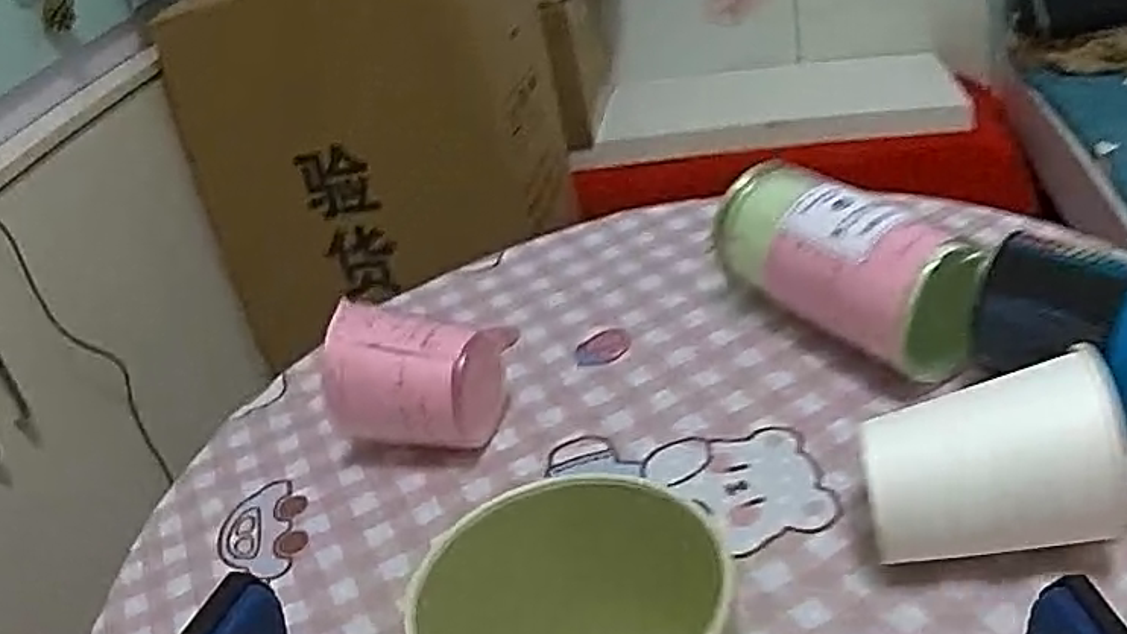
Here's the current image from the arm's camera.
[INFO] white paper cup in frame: yes
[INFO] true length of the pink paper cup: 0.087 metres
